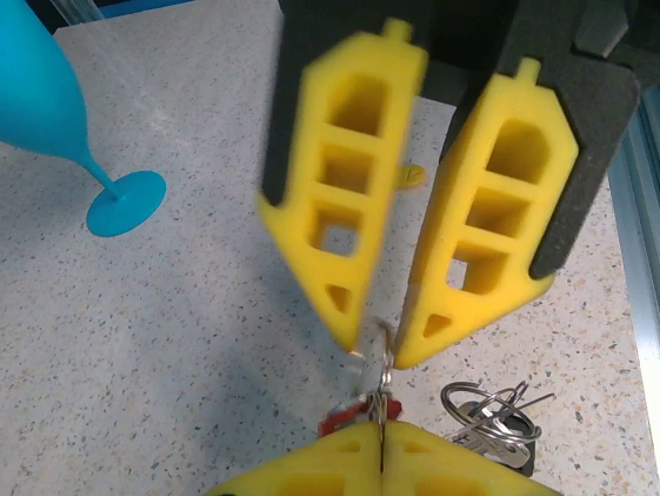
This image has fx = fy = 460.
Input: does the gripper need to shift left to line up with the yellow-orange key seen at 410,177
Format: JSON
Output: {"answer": false}
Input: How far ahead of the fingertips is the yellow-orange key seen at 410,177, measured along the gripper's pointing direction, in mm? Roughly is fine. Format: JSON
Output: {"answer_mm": 258}
